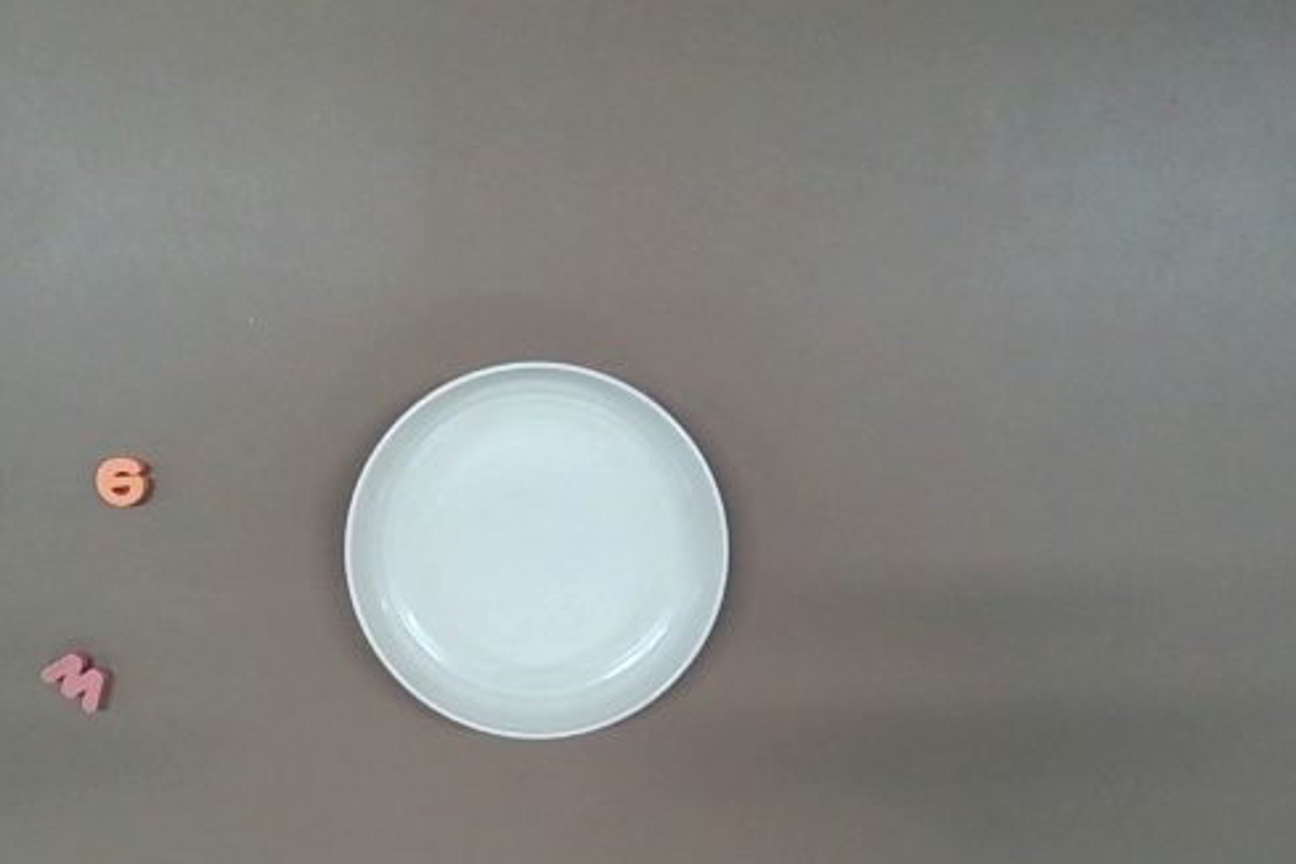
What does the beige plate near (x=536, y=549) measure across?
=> Roughly 7.8 inches
